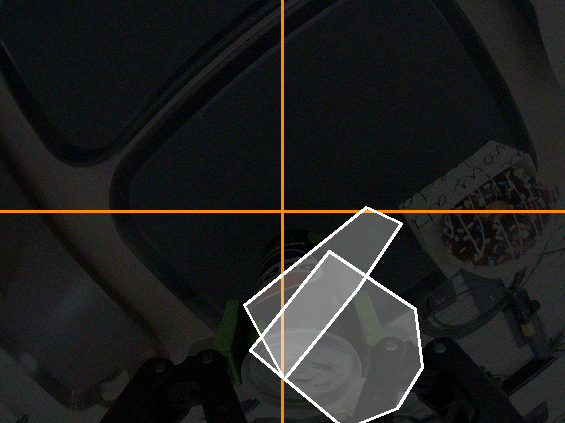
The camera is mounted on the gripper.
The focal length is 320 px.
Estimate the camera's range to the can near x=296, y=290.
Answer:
Roughly 5.4 inches.
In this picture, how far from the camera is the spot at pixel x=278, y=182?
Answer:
Roughly 9.9 inches.
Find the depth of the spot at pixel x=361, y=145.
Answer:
Roughly 9.4 inches.
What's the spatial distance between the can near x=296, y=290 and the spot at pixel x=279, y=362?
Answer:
Roughly 1.4 inches.
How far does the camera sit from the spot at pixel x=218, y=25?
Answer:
Roughly 8.2 inches.
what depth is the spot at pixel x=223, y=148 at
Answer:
Roughly 9.5 inches.
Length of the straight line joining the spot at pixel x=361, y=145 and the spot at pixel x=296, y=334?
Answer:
Roughly 6.8 inches.
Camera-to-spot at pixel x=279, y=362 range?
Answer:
Roughly 4.4 inches.
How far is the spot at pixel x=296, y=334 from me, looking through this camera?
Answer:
Roughly 4.3 inches.
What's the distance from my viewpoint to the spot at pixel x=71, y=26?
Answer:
Roughly 7.9 inches.
